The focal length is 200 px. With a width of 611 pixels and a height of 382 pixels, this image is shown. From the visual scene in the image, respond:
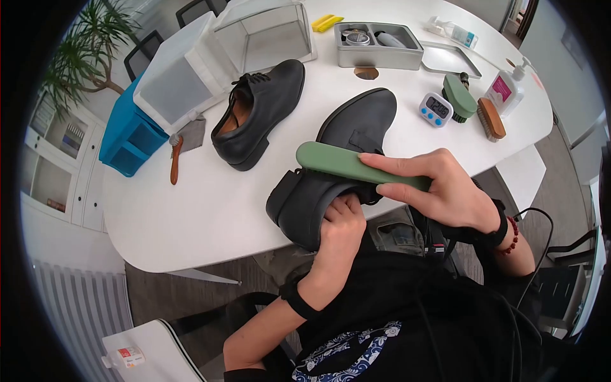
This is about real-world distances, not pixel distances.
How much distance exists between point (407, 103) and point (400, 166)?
0.266 metres

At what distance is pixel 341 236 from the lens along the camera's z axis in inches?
9.39

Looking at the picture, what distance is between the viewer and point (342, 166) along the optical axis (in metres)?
0.214

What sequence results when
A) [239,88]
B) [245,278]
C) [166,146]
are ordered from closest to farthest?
[239,88] → [166,146] → [245,278]

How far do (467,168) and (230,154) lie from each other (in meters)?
0.458

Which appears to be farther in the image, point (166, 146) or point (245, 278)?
point (245, 278)

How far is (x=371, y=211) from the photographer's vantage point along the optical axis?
0.310m

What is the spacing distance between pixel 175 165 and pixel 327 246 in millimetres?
432

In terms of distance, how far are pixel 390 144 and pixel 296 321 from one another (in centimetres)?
33.6

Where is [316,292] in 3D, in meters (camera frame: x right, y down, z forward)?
(-0.001, 0.137, 0.240)

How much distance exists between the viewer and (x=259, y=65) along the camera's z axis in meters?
0.465

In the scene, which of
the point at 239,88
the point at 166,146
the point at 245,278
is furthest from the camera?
the point at 245,278

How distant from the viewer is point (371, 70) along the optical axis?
410 millimetres

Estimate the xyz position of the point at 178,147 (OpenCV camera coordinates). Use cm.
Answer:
(-37.1, -11.8, 41.5)

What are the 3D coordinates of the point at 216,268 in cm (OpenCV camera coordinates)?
(-62.9, 47.7, 103.0)

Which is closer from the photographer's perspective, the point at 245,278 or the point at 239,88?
the point at 239,88

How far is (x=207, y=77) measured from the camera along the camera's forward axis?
34.7 cm

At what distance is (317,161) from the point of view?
219 mm

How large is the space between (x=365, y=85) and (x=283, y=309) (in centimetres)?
46.3

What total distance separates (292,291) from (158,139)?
551 mm

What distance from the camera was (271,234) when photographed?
327 mm

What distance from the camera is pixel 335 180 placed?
245 millimetres
